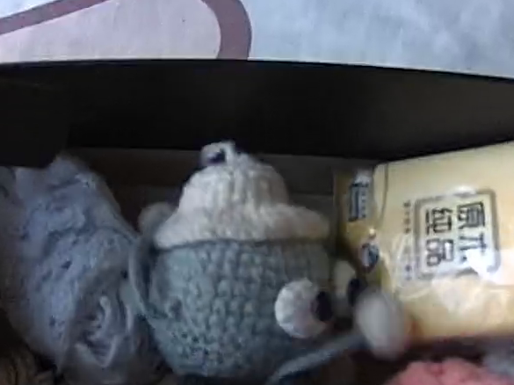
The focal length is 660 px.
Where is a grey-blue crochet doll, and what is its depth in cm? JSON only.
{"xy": [237, 282], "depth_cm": 15.5}
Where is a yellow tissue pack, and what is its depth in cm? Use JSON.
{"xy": [481, 242], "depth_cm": 16.2}
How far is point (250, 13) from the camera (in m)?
0.25
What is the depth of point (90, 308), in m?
0.16
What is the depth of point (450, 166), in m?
0.17
